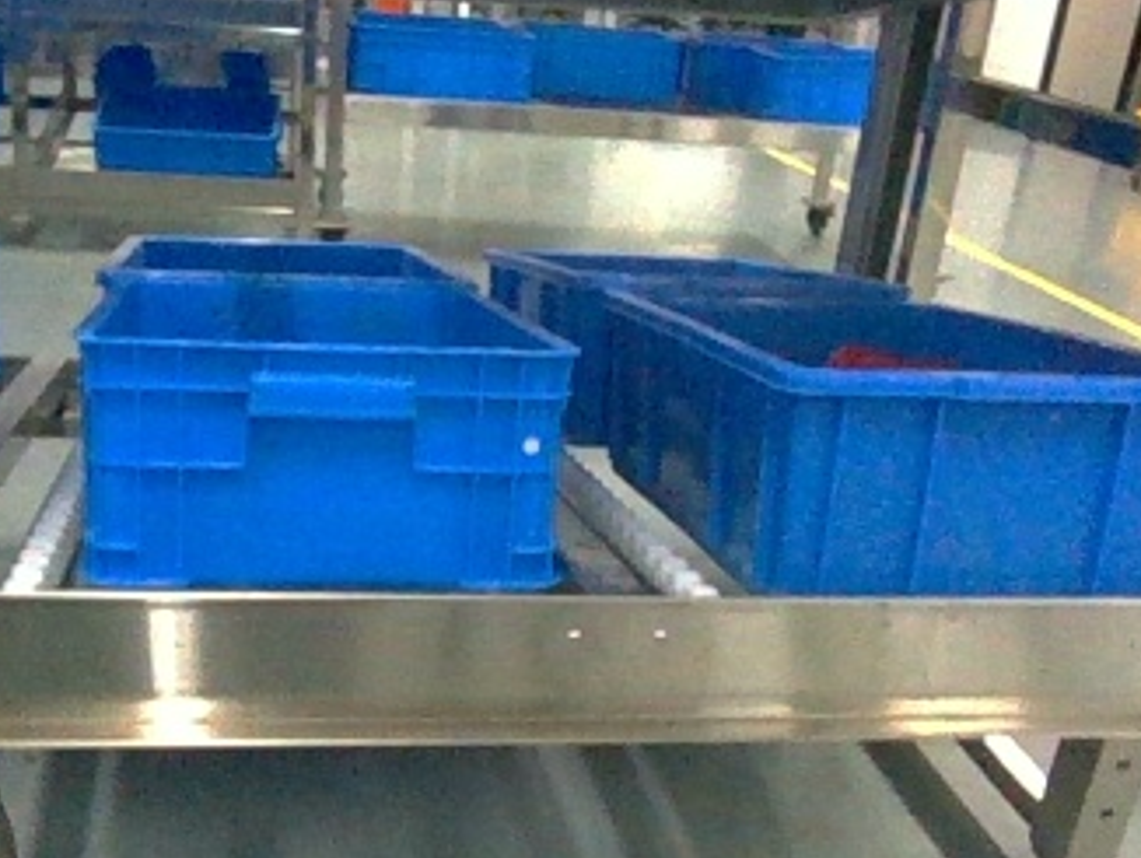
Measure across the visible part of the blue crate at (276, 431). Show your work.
Physical size ~ 30.8 cm
Endpoints: (84, 429), (557, 434)
Size in the image = sqrt((557 - 84)**2 + (434 - 429)**2) = 473 px
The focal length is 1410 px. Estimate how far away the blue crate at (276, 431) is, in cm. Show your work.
Distance = focal length * physical size / size in the image = 1410 * 30.8 / 473 = 91.8 cm
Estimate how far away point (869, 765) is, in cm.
149.5
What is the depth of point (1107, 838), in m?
1.233
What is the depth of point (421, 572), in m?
0.959
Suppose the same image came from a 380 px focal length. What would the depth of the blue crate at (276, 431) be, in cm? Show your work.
Distance = focal length * physical size / size in the image = 380 * 30.8 / 473 = 24.7 cm
